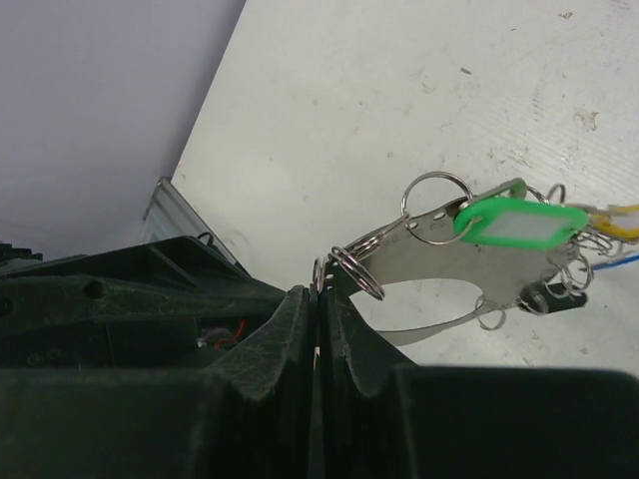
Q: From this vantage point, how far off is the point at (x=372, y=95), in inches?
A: around 19.2 inches
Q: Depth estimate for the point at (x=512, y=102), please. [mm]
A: around 388 millimetres
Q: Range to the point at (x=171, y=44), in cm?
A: around 63.7 centimetres
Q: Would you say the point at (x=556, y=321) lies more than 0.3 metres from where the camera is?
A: yes
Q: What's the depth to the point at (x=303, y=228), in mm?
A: around 544 millimetres
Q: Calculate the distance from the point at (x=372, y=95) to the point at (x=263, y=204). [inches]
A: around 8.2 inches
